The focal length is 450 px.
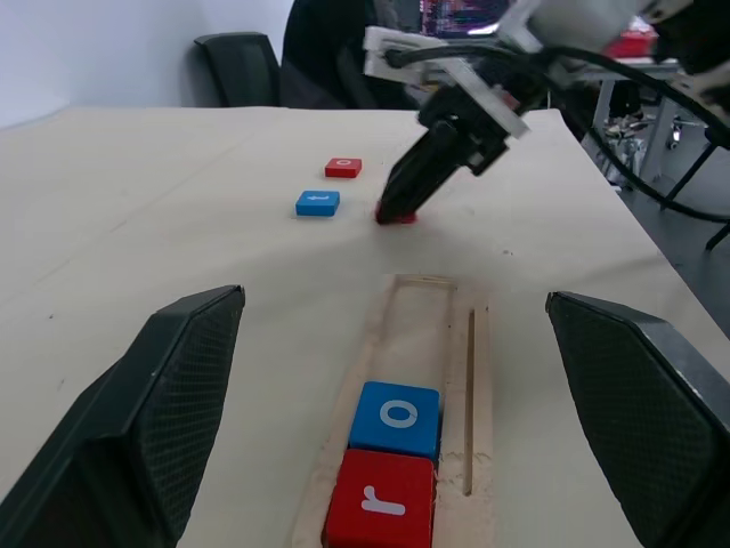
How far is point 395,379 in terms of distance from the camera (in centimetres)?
18.4

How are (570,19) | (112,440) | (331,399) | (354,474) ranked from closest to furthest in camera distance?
(112,440) < (354,474) < (331,399) < (570,19)

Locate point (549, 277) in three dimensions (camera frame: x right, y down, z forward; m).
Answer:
(0.106, 0.000, 0.259)

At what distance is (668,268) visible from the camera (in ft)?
0.879

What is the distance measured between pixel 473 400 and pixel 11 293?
272mm

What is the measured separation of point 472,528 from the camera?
0.127m

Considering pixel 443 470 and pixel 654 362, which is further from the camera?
pixel 443 470

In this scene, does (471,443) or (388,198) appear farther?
(388,198)

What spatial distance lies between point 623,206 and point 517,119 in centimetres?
13.3

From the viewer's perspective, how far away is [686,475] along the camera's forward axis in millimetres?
60

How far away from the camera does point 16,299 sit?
0.257m

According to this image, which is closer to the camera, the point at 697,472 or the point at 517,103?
the point at 697,472

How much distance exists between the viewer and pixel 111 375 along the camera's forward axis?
63 mm

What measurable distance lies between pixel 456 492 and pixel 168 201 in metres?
0.341

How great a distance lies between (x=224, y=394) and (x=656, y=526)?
7.6 cm

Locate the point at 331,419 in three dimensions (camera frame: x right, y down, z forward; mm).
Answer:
(-13, 54, 172)

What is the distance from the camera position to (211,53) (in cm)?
100.1

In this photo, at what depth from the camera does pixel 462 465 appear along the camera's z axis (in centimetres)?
14.6

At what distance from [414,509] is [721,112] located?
0.264 m

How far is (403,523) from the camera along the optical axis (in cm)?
12.4

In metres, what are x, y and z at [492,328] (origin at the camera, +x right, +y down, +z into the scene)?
(0.061, 0.024, 0.217)

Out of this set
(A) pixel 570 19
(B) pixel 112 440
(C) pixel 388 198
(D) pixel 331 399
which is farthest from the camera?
(C) pixel 388 198
